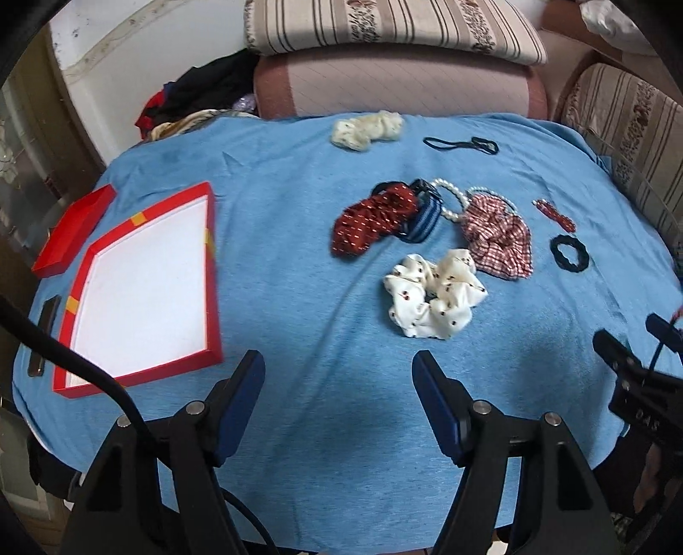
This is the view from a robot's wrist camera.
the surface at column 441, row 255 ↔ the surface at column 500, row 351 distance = 11.2 cm
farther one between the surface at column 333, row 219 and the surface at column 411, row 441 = the surface at column 333, row 219
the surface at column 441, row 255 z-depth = 25.2 cm
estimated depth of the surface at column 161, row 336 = 21.8 cm
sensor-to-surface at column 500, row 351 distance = 18.7 cm
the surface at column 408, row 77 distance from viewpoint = 44.7 cm
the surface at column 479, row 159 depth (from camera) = 35.1 cm
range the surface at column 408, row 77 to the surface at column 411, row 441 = 66.4 cm
